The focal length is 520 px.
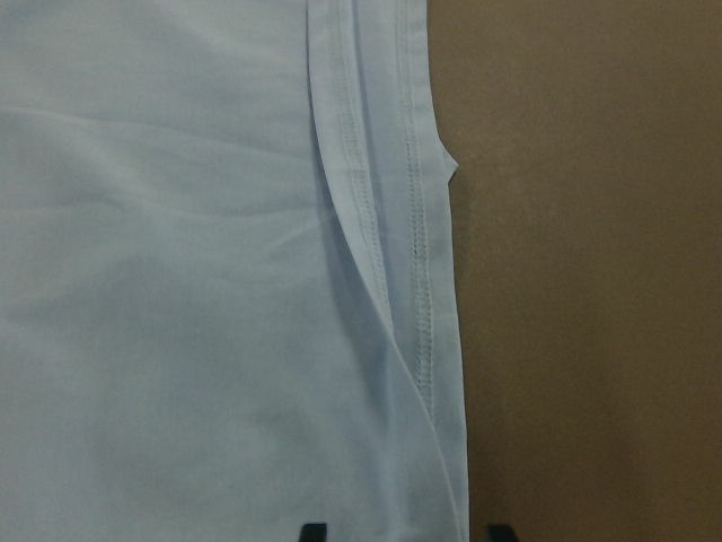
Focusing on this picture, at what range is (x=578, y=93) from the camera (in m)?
0.28

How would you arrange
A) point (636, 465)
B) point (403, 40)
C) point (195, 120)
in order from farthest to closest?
point (403, 40) → point (195, 120) → point (636, 465)

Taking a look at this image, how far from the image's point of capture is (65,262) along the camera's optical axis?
8.73 inches

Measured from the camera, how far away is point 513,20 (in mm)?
297

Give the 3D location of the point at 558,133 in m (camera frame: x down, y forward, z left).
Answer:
(-0.068, 0.263, -0.099)

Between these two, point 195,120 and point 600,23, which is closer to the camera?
point 195,120

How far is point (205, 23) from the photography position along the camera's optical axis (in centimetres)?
28.5

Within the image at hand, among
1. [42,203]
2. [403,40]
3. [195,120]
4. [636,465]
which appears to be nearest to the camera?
[636,465]

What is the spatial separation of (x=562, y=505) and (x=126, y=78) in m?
0.28

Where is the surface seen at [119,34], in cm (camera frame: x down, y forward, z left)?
(-12.6, 28.0, 13.1)

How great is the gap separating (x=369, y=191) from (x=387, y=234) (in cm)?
2.4

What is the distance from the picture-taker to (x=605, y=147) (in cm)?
26.0

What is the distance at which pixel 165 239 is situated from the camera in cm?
22.7

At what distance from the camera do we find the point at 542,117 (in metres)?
0.27

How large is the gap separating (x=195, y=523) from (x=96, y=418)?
0.05 m

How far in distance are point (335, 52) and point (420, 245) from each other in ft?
0.40

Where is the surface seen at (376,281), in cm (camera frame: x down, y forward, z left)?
(0.5, 22.3, -0.6)

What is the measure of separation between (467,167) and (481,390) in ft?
0.35

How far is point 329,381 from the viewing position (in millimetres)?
204

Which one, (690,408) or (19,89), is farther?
(19,89)

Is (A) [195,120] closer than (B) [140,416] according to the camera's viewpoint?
No

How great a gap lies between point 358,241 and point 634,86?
17.7 cm

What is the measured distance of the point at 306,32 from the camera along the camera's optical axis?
28.6cm
